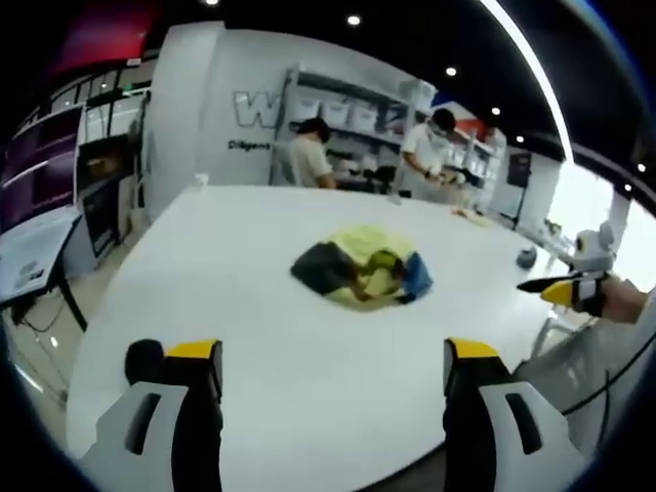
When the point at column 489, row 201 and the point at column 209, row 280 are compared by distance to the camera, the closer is the point at column 209, row 280.
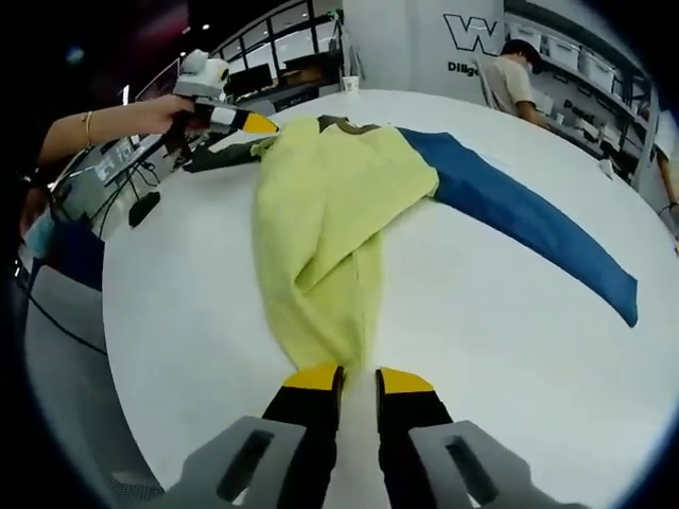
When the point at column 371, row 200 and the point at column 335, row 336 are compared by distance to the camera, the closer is the point at column 335, row 336.
